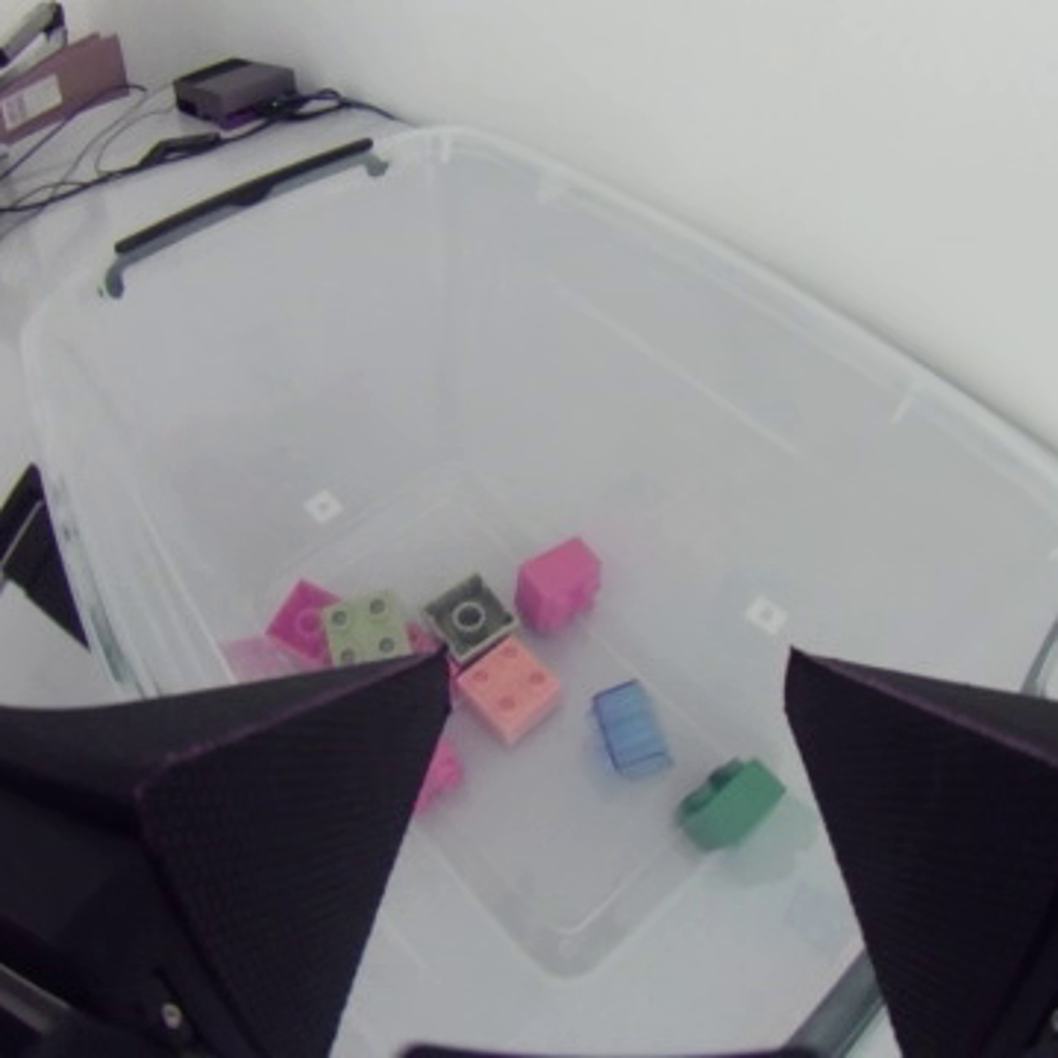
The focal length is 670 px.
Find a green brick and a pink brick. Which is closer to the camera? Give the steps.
Green brick: pixel (727, 806), depth ≈ 22.2 cm
Pink brick: pixel (556, 577), depth ≈ 27.8 cm
Compare the depths: 22.2 < 27.8
Closer: green brick
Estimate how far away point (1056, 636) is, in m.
0.130
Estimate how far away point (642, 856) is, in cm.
23.9
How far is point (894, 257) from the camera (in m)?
0.444
